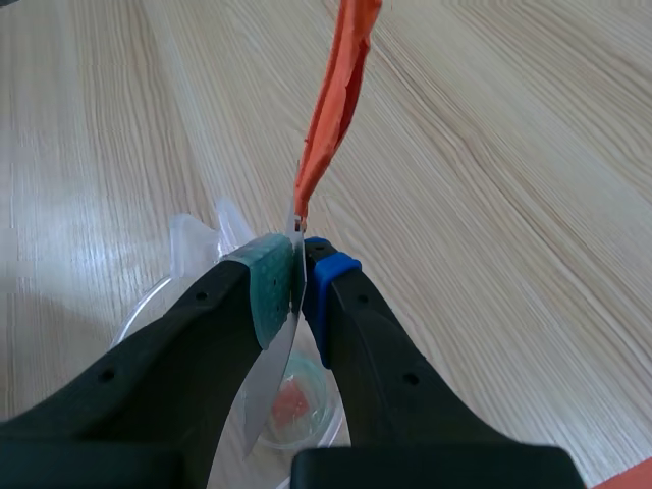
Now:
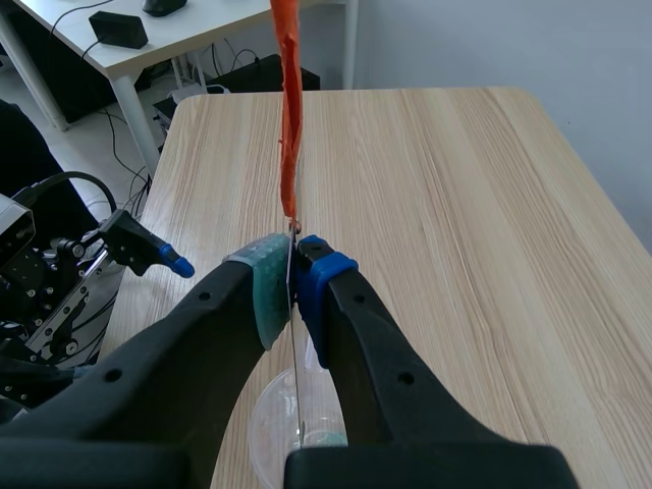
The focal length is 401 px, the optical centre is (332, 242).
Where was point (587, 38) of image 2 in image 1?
out of view
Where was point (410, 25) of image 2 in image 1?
out of view
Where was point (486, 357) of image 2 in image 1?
[467, 175]
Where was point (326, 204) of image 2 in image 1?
[195, 75]
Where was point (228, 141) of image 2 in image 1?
[44, 51]
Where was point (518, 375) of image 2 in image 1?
[517, 181]
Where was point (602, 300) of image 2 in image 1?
[593, 47]
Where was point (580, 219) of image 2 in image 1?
out of view
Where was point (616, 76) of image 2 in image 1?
out of view
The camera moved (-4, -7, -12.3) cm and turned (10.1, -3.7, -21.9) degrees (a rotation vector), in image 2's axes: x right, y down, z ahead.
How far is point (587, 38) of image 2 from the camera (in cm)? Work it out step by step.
Match in image 1: out of view, so can't triangulate
Depth: about 78.4 cm
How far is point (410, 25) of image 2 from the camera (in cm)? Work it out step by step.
Match in image 1: out of view, so can't triangulate
Depth: about 115.6 cm
